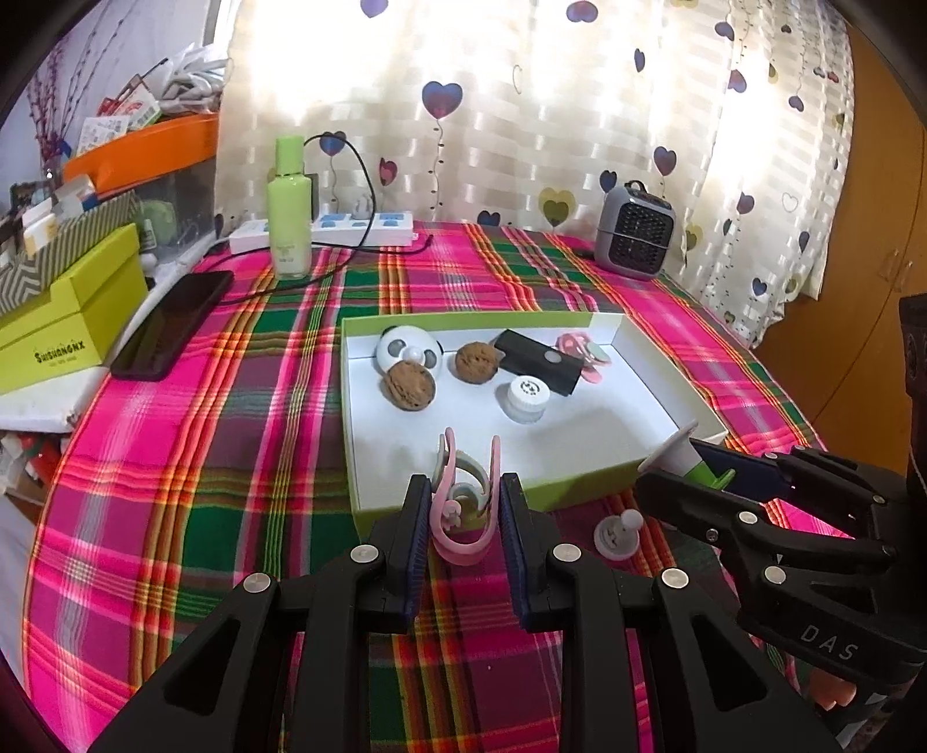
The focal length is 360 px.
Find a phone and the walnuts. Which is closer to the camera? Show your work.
Phone: pixel (174, 325), depth ≈ 24.0 cm
Walnuts: pixel (409, 386), depth ≈ 20.6 cm
Compare the depths: 20.6 < 24.0
Closer to the camera: walnuts
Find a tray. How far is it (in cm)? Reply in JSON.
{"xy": [655, 377], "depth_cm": 26.5}
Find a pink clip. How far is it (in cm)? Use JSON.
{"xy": [464, 553], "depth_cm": 10.8}
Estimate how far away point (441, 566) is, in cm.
15.5
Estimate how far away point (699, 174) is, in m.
0.477
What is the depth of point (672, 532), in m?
0.180
